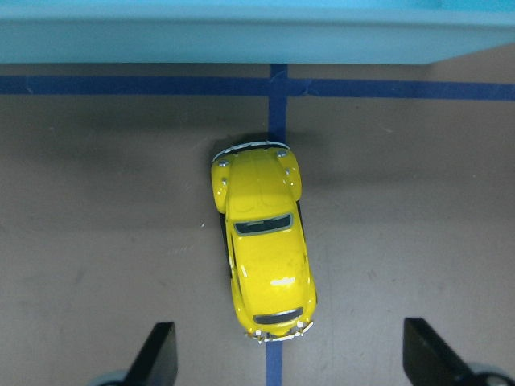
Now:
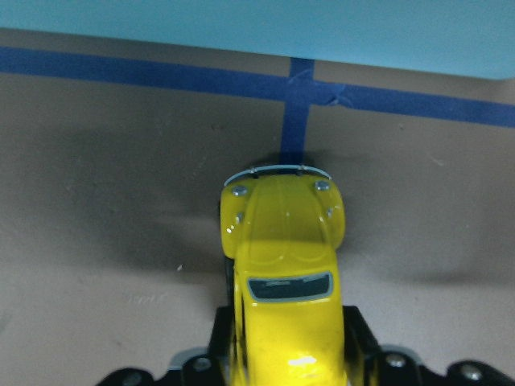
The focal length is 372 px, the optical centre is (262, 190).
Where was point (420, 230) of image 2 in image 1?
[378, 182]
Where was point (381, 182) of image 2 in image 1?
[346, 149]
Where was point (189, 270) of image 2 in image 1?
[209, 227]
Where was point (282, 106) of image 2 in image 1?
[266, 99]
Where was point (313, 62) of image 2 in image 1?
[286, 65]
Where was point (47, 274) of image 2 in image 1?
[109, 237]
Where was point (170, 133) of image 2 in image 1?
[187, 127]
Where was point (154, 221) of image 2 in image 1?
[182, 192]
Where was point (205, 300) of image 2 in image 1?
[224, 247]
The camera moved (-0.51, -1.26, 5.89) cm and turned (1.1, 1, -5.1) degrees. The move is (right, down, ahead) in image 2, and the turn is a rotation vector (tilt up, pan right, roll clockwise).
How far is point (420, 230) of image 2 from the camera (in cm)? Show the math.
Match in image 1: (378, 182)
Lens distortion: small
Corrected for the turn = (378, 182) rotated by (-1.1, -1, 5.1) degrees = (371, 199)
Shift in x = 371 - 420 = -49 px
Pixels from centre = 371 - 262 = 109 px
Depth = (focal length · move right - pixels from centre · move ahead) / shift = (372 · (-0.51) - 109 · 5.89) / (-49) = (-189.72 - 642.01) / (-49) = -831.73 / (-49) = 17.0 cm
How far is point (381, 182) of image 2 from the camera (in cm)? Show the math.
Match in image 1: (346, 149)
Lens distortion: small
Corrected for the turn = (346, 149) rotated by (-1.1, -1, 5.1) degrees = (342, 164)
Shift in x = 342 - 381 = -39 px
Pixels from centre = 342 - 262 = 80 px
Depth = (focal length · move right - pixels from centre · move ahead) / shift = (372 · (-0.51) - 80 · 5.89) / (-39) = (-189.72 - 471.2) / (-39) = -660.92 / (-39) = 16.9 cm
